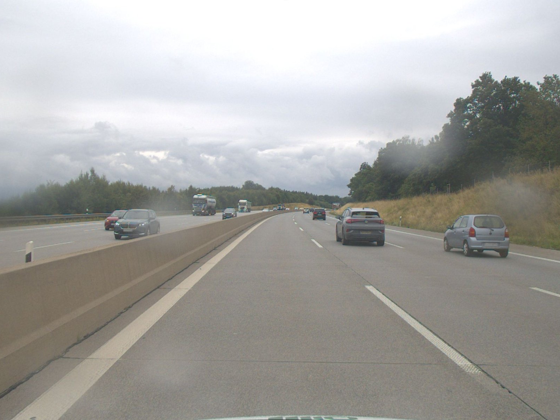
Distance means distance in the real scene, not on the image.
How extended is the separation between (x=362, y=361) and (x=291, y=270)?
859 centimetres

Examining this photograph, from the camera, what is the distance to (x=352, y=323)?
7616mm

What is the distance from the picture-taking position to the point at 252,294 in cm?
1001

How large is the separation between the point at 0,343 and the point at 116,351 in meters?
1.48

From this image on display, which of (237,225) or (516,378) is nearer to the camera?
(516,378)

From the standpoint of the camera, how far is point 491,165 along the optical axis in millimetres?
77108

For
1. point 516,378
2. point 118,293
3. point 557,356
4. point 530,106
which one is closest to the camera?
point 516,378

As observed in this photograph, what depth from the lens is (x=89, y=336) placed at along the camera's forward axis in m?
6.56

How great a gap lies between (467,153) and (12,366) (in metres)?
79.6

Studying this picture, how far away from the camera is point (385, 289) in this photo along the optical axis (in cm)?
1109

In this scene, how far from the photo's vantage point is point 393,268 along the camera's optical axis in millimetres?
15136

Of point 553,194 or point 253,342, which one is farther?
point 553,194

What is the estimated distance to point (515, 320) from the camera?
815 centimetres

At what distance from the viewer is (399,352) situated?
20.0 feet

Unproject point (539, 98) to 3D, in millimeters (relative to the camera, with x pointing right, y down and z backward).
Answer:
(30268, -12441, -65744)

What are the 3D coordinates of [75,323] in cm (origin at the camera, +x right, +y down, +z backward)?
(-226, 120, -625)

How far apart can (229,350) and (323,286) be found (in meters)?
5.44

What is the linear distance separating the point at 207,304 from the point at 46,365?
3.86 metres

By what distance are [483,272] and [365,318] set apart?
24.9ft

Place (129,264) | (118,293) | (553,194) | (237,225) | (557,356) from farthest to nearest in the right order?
(553,194) > (237,225) > (129,264) > (118,293) > (557,356)

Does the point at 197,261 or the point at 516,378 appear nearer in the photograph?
the point at 516,378

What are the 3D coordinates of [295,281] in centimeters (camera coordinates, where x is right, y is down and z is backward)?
(34, 145, -1200)

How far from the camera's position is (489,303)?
9.46 metres
